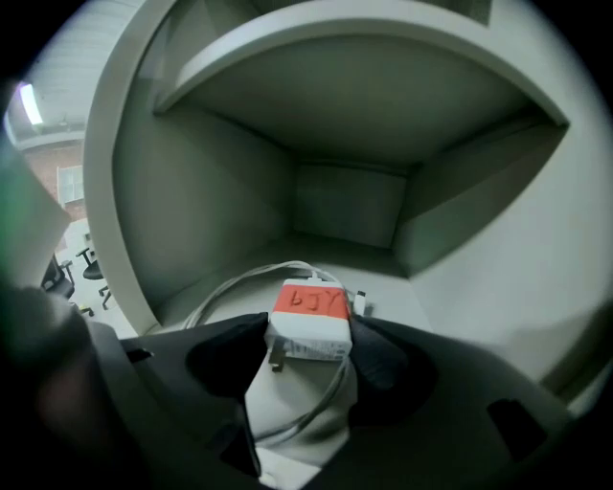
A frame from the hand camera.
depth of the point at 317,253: 0.301 m
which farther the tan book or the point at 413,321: no tan book in this image
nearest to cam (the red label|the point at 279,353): the point at 279,353
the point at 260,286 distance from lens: 0.178 m
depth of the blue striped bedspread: blue striped bedspread not found
